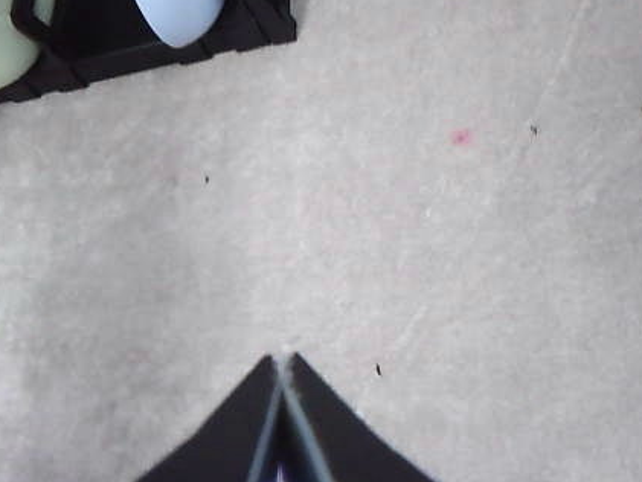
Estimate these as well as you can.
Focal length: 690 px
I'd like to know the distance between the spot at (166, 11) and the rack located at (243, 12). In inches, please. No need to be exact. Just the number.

3

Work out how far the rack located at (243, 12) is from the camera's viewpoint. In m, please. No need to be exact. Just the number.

0.41

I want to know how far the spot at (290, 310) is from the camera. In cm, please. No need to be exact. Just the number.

39

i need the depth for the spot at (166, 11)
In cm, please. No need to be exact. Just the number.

35

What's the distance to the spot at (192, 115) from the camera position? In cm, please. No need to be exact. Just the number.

45

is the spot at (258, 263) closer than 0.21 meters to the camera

No.

